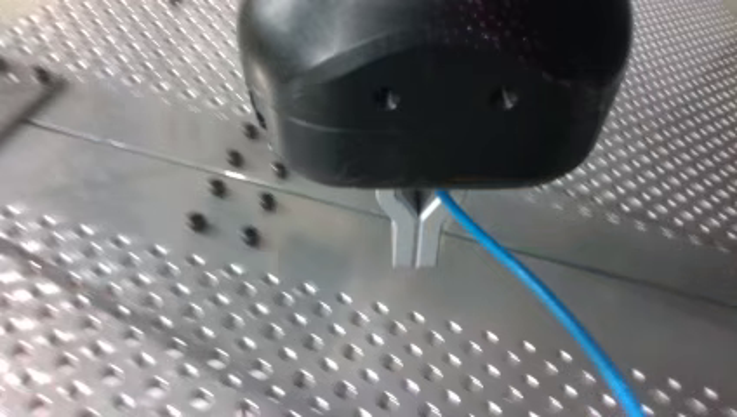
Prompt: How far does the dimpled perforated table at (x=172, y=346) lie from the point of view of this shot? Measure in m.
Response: 0.247 meters

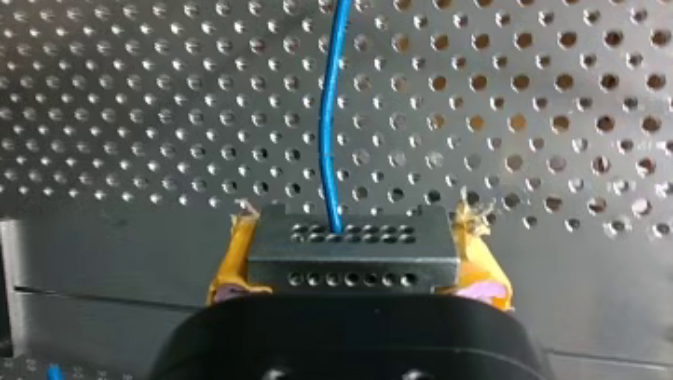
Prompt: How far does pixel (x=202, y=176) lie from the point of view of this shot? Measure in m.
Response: 0.340 meters

